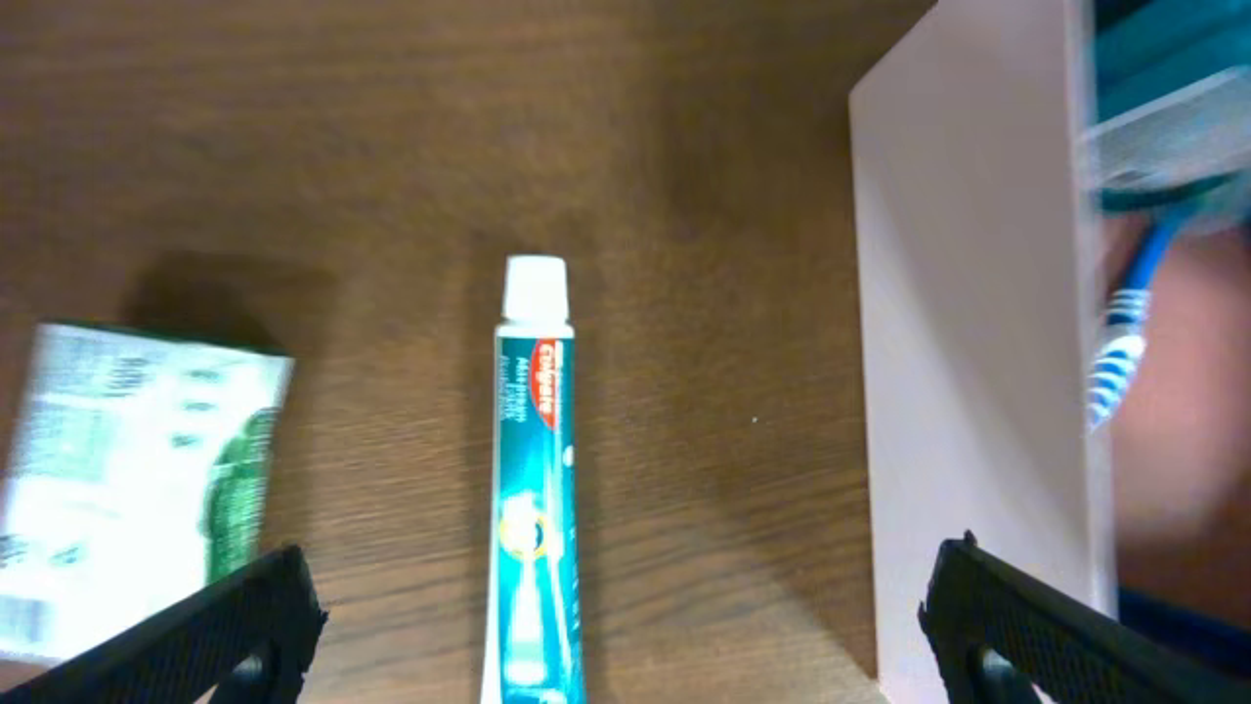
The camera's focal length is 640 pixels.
Between the toothpaste tube at (532, 673) and the toothbrush at (1122, 349), the distance is 21 centimetres.
The distance from the camera to the toothbrush at (1122, 349) comes out to 20 centimetres.
